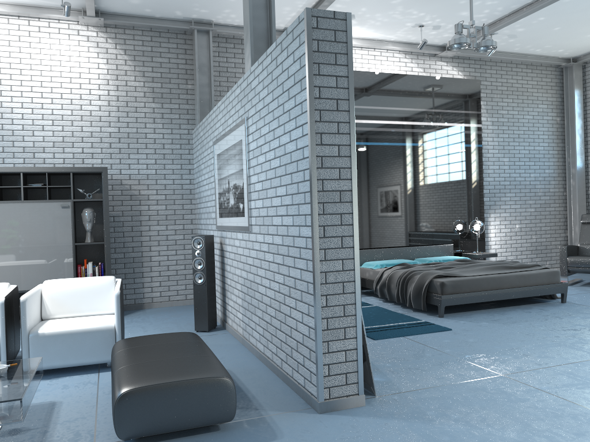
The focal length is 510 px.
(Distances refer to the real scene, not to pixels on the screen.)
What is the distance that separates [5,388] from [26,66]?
5096 mm

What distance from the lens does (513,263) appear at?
6.94 metres

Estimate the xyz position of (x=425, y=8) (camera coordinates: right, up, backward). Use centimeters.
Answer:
(178, 290, -697)

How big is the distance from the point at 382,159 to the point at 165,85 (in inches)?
139

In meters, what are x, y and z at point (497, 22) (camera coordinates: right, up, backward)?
(2.98, 2.93, -7.51)

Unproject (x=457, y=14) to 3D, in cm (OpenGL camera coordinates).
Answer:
(230, 292, -721)

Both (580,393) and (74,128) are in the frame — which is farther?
(74,128)

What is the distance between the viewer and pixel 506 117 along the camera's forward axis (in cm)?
931

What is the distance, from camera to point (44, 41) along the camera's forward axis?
22.0ft

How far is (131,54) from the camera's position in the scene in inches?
278

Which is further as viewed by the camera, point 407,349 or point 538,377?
point 407,349

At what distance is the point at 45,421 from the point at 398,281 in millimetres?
4455

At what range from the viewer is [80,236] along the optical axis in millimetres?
6641

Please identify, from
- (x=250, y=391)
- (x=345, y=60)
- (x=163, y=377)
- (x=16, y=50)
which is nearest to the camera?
(x=163, y=377)

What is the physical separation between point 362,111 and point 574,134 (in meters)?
4.33

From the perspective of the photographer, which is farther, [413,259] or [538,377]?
[413,259]

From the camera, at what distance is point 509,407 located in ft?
10.3

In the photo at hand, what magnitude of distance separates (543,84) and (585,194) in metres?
2.22

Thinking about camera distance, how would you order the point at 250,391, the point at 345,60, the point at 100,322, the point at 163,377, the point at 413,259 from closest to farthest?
1. the point at 163,377
2. the point at 345,60
3. the point at 250,391
4. the point at 100,322
5. the point at 413,259

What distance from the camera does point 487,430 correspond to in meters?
2.83

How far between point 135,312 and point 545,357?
5012 millimetres

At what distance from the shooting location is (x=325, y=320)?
3168 millimetres

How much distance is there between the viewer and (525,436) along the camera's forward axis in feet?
8.99
